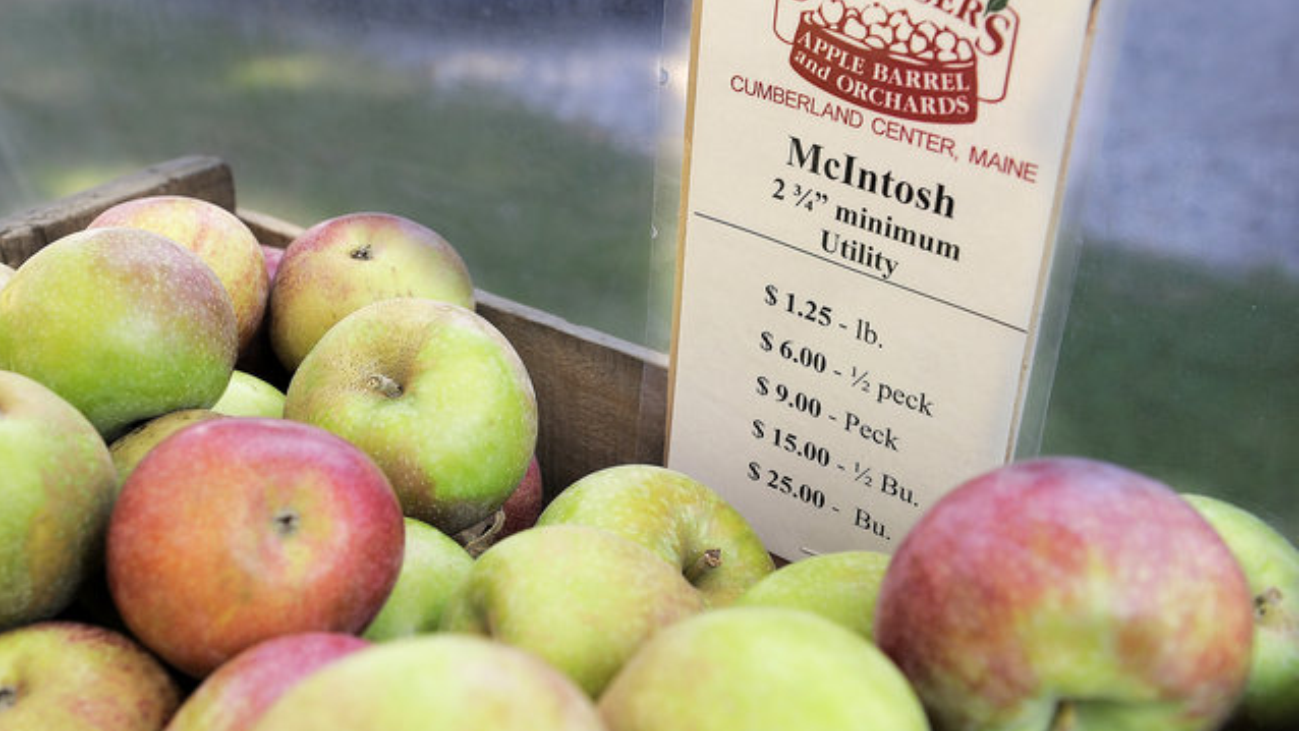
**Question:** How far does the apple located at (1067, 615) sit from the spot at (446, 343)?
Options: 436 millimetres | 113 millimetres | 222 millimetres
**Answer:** 222 millimetres

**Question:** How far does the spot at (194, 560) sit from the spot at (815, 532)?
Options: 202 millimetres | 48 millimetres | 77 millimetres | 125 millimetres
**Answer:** 202 millimetres

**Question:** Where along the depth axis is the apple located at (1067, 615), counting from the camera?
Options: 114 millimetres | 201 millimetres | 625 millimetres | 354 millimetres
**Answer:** 354 millimetres

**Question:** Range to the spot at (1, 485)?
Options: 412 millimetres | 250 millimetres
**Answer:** 412 millimetres

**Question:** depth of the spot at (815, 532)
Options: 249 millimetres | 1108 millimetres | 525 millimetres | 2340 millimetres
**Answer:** 525 millimetres

